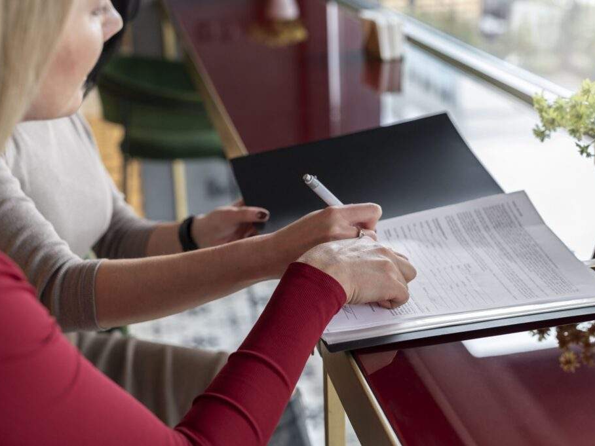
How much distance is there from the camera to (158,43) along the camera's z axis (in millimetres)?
3251

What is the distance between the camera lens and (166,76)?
275 cm

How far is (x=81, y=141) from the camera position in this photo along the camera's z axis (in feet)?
4.16

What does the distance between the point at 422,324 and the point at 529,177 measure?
1.89 feet

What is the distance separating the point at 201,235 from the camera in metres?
1.23

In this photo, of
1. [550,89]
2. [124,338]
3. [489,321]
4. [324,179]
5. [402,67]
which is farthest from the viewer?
[402,67]

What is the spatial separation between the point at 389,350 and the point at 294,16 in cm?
199

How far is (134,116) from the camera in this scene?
96.4 inches

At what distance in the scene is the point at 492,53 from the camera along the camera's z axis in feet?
6.53

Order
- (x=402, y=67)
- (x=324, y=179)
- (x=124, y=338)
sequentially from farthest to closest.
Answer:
1. (x=402, y=67)
2. (x=124, y=338)
3. (x=324, y=179)

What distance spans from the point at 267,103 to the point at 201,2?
130 cm

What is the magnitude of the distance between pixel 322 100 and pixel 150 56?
1.32 m

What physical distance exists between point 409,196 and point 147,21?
8.11ft

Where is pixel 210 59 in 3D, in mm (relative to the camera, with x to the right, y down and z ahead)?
(-242, -455, 2104)

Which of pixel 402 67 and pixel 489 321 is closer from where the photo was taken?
pixel 489 321

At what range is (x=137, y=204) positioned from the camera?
10.5 feet

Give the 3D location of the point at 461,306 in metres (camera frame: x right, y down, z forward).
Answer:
(0.17, 0.09, 0.77)

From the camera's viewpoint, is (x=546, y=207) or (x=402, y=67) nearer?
(x=546, y=207)

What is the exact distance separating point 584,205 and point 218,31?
5.27ft

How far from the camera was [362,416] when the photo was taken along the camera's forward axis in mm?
683

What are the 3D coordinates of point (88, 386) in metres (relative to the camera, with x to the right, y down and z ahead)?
(-0.17, 0.13, 0.61)

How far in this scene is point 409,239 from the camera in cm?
92
